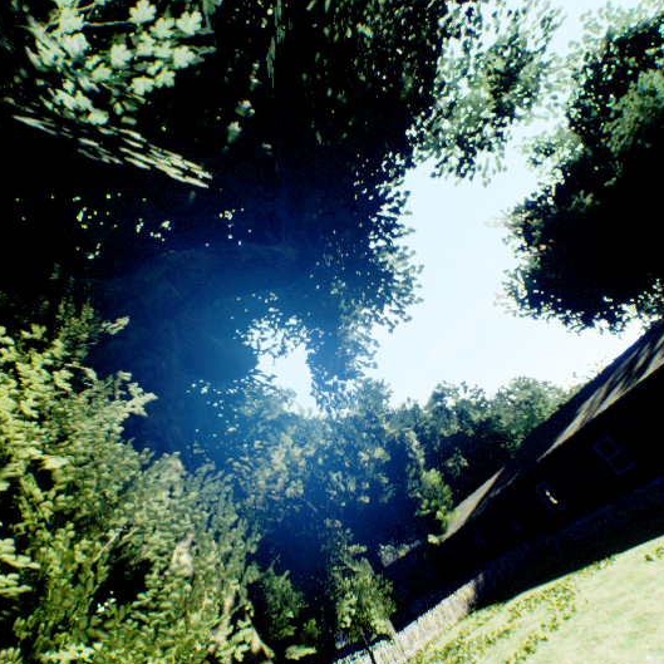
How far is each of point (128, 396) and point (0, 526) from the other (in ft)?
17.6

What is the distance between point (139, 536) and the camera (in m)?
4.38

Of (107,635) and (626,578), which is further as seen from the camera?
(626,578)

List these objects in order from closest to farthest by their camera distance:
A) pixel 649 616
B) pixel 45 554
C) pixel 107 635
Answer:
pixel 45 554
pixel 107 635
pixel 649 616

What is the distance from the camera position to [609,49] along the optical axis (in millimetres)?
32753

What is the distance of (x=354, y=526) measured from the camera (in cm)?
4108

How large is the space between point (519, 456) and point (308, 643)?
22.0 metres

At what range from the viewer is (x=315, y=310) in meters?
24.3

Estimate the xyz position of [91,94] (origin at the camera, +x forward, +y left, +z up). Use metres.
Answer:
(5.75, 3.16, 3.11)

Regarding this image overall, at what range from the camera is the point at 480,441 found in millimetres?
48493

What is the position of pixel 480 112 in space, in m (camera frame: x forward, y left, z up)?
(19.59, -7.14, 10.43)

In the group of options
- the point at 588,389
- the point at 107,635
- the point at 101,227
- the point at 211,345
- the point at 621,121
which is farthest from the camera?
the point at 621,121

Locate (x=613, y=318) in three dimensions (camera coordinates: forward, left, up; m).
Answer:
(32.21, -23.43, 1.09)

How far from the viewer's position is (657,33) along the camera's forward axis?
30205mm

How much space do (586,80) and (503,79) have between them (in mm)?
22372

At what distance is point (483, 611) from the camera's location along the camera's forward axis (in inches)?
772

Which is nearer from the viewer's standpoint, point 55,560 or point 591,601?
point 55,560

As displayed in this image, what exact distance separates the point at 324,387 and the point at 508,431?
36437mm

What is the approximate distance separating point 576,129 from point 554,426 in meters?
24.3

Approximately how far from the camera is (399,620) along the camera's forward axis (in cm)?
3797

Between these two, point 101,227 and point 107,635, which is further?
point 101,227

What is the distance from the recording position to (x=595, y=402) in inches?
743

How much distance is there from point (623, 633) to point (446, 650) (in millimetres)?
11071
